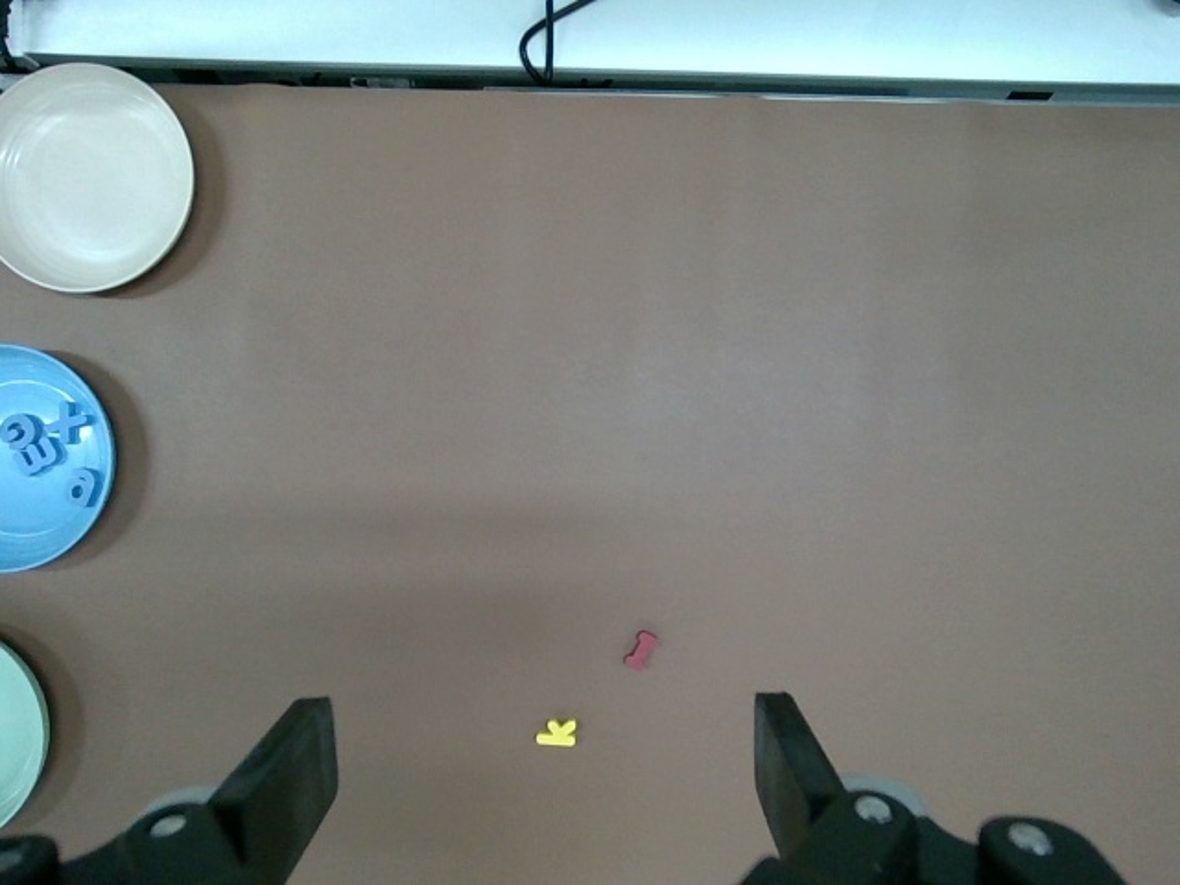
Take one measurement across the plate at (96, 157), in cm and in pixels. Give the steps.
True size ≈ 19.5 cm
Edge pixels: (96, 65), (96, 290)
Size in pixels = 290 - 65 = 225 px
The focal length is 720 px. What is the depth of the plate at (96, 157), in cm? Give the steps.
Depth = focal length · true size / size in pixels = 720 · 19.5 / 225 = 62.4 cm
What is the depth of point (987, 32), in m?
0.596
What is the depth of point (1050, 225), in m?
0.598
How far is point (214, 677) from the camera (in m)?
0.628
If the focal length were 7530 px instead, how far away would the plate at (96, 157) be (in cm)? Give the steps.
Depth = focal length · true size / size in pixels = 7530 · 19.5 / 225 = 652.6 cm
